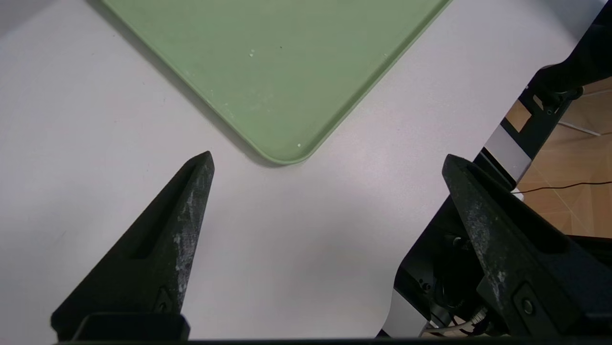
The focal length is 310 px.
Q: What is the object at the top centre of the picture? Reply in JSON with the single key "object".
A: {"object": "tray"}
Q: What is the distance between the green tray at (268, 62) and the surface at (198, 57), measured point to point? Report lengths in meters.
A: 0.061m
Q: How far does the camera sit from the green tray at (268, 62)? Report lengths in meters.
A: 0.279m
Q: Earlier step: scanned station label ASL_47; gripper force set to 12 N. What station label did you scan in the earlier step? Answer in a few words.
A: ASL_47
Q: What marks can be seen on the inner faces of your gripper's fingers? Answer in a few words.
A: Pale scuffs and smudges
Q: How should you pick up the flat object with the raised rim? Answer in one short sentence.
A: Grip it by its raised rim and keep it level as you lift.
